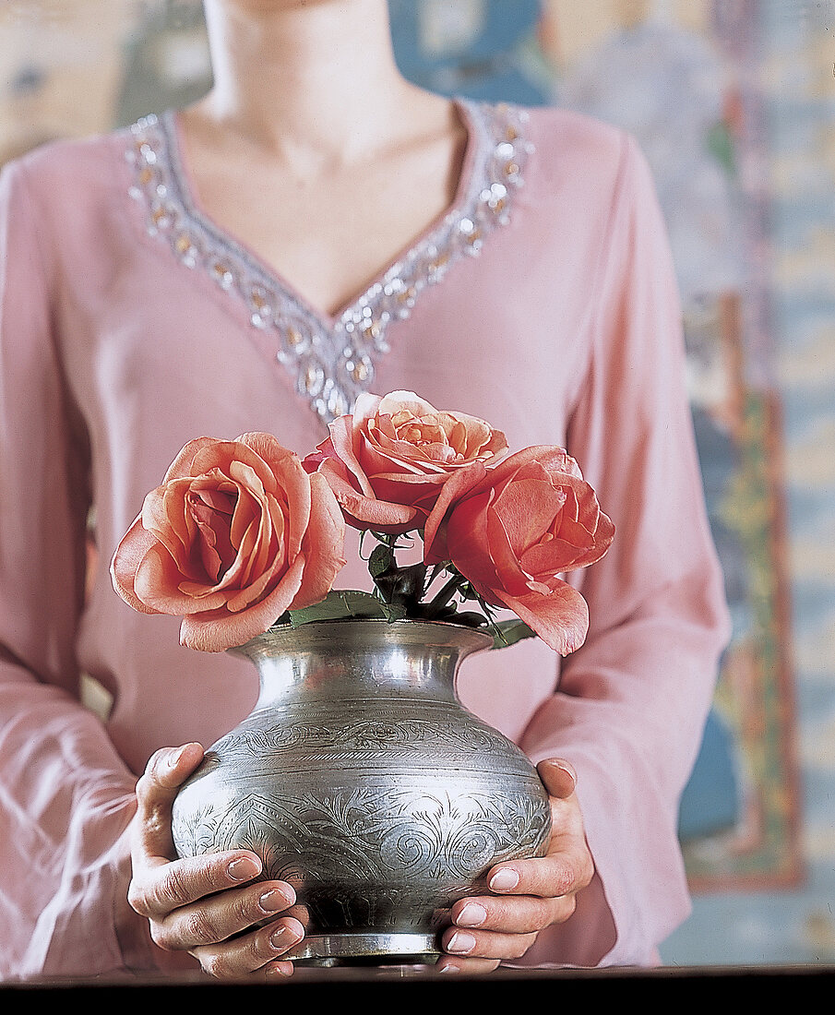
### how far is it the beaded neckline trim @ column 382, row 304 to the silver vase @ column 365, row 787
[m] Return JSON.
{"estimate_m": 0.380}

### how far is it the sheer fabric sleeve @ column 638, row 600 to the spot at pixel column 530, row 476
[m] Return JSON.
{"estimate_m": 0.303}

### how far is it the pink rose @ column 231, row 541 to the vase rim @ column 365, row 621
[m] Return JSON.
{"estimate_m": 0.071}

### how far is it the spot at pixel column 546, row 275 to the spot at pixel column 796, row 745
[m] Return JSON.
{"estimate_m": 0.298}

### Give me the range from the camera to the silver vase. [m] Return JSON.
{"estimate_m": 0.876}

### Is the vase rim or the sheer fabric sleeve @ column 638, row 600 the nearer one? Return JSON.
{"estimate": "vase rim"}

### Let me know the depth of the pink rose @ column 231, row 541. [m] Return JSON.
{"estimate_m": 0.895}

